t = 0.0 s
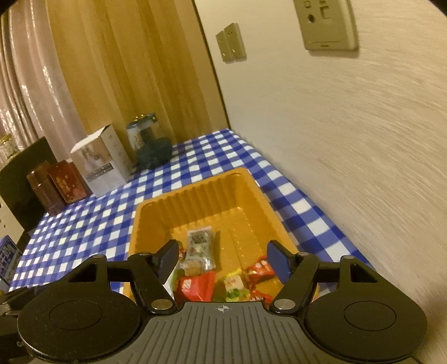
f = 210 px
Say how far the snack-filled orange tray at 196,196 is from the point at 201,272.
147 millimetres.
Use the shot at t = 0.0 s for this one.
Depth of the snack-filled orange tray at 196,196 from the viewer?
374 millimetres.
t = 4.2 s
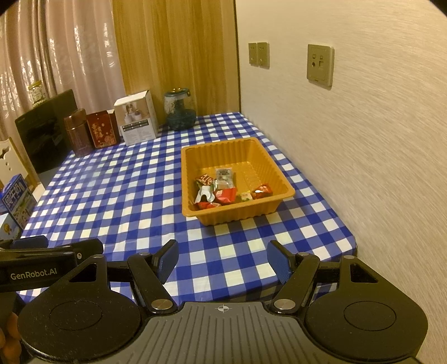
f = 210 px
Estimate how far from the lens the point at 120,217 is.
461 millimetres.
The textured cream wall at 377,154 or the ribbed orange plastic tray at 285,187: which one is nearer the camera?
The textured cream wall.
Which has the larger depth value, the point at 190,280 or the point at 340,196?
The point at 340,196.
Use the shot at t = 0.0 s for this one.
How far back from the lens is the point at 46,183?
553 millimetres.
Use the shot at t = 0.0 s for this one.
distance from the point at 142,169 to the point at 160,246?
402 millimetres.
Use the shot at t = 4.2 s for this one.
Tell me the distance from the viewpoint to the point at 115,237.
411 millimetres.
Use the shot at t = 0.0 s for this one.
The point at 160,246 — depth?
341 millimetres.
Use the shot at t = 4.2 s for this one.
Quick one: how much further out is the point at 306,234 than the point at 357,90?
110 millimetres.
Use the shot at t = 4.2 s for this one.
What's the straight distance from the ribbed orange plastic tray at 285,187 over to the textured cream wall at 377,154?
193 millimetres.
